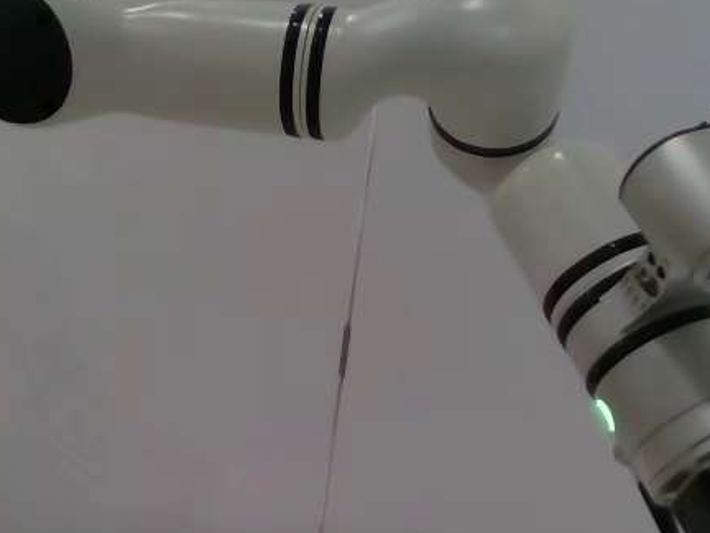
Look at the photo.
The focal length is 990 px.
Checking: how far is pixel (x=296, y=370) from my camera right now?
79.9 cm
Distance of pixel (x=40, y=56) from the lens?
42.5 cm
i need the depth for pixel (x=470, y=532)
82.6 cm
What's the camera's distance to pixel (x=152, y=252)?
78.0 cm
